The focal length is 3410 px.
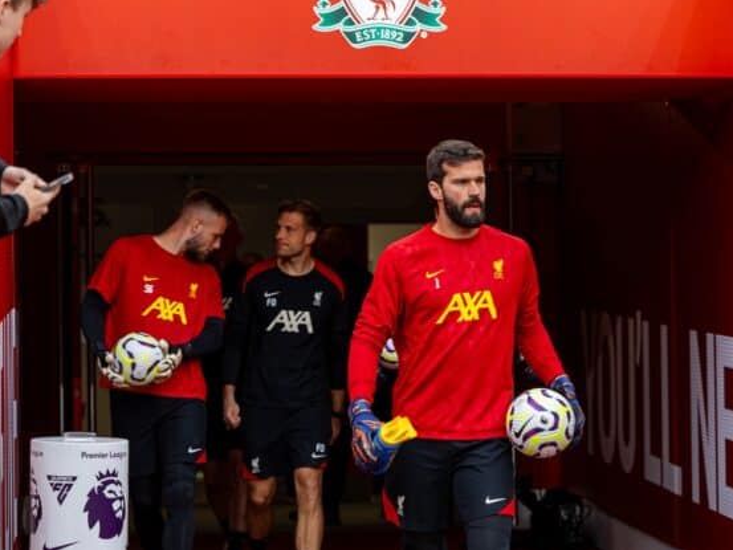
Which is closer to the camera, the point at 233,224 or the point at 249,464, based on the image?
the point at 249,464

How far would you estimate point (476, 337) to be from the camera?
1273 centimetres

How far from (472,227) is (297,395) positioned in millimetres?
4713

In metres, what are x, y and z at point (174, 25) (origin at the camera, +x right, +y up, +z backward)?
(-0.82, 1.06, -14.55)

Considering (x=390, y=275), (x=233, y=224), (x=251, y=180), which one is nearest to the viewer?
(x=390, y=275)

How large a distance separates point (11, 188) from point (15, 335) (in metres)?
6.42

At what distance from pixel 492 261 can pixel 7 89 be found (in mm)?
2354

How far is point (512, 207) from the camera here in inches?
830

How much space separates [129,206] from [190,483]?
12121mm

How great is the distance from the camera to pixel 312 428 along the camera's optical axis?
1725cm

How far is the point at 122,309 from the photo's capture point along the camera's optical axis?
1625cm

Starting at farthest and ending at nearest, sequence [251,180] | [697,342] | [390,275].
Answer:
[251,180]
[697,342]
[390,275]

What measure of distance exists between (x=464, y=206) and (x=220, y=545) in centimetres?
900

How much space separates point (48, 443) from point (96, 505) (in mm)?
319

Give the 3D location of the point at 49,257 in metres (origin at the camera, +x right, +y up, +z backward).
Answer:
(-2.01, 0.11, -21.59)

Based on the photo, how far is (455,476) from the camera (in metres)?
12.8

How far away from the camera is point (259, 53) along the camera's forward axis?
14.6 metres

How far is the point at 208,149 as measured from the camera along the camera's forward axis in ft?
69.5

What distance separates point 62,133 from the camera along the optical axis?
21.0 m

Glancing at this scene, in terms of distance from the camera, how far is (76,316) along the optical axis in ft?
70.2

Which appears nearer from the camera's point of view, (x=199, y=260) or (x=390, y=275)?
(x=390, y=275)

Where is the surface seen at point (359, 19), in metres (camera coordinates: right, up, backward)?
(-0.03, 1.10, -14.64)

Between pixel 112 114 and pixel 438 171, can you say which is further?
pixel 112 114
